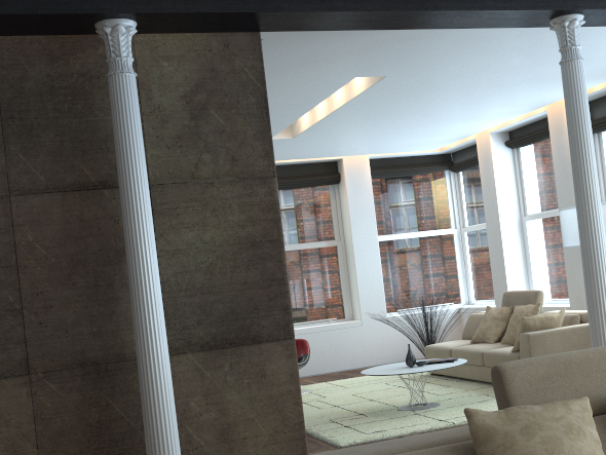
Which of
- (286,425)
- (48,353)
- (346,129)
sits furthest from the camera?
(346,129)

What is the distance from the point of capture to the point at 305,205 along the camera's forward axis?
43.3 feet

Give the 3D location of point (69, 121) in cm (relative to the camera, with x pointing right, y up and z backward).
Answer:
(-133, 60, -535)

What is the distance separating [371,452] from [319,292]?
385 inches

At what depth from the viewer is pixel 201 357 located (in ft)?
17.8

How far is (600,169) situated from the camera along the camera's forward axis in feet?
33.5

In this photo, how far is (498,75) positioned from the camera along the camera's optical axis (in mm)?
8251

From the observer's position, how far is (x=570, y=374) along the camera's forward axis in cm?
348

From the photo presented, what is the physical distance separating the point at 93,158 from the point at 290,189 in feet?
25.7

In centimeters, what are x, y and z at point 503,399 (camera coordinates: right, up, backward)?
(76, -65, -341)

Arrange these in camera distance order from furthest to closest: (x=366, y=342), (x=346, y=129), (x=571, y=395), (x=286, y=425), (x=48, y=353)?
(x=366, y=342), (x=346, y=129), (x=286, y=425), (x=48, y=353), (x=571, y=395)

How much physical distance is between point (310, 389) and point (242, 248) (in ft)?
18.7

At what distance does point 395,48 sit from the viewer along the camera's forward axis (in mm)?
6870

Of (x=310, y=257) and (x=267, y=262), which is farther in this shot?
(x=310, y=257)

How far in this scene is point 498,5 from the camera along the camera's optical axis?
570 centimetres

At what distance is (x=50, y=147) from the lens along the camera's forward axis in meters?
5.31

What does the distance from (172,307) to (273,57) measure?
2250mm

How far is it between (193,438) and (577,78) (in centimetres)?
338

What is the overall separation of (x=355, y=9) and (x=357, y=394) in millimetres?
5506

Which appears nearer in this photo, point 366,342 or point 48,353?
point 48,353

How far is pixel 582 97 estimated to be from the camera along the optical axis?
235 inches

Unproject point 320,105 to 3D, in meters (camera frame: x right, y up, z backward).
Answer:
(0.19, 1.28, -9.59)

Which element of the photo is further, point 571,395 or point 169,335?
point 169,335
